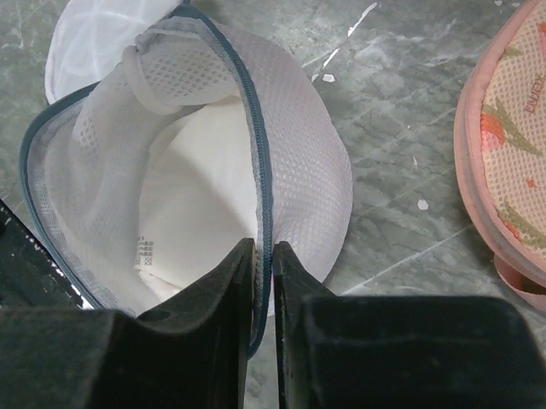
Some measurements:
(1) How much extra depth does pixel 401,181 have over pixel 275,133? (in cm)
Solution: 10.5
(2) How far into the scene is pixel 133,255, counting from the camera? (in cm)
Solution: 22.6
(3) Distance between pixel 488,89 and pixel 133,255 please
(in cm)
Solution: 22.9
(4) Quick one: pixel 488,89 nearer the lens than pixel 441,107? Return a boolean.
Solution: True
